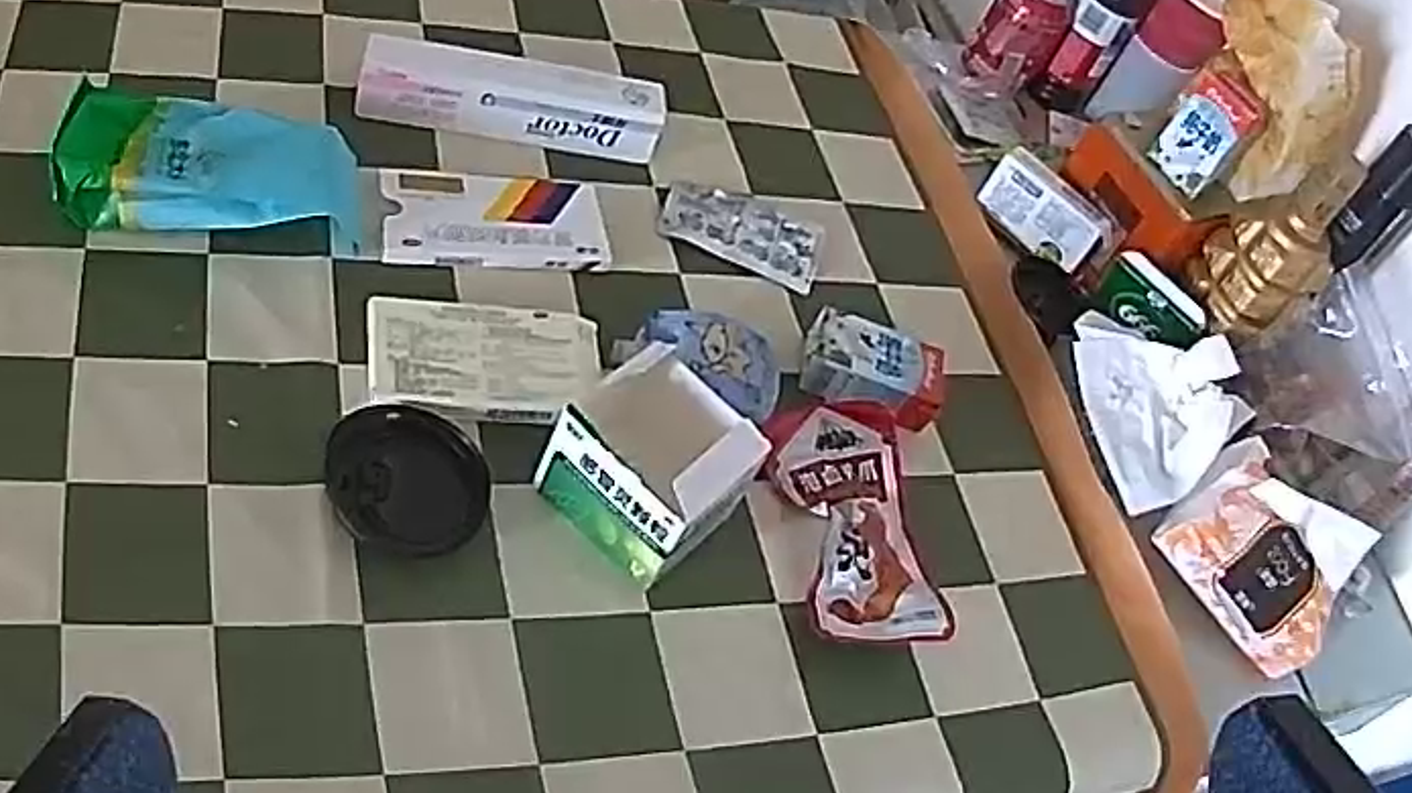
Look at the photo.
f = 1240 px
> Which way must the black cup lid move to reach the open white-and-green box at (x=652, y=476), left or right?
right
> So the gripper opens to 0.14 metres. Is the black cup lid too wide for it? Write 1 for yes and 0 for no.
0
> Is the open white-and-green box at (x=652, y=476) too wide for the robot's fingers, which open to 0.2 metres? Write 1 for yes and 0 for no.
0
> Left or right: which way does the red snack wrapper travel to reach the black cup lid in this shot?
left
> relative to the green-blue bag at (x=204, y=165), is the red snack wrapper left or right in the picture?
right
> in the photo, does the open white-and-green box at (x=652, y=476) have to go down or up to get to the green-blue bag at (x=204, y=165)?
up
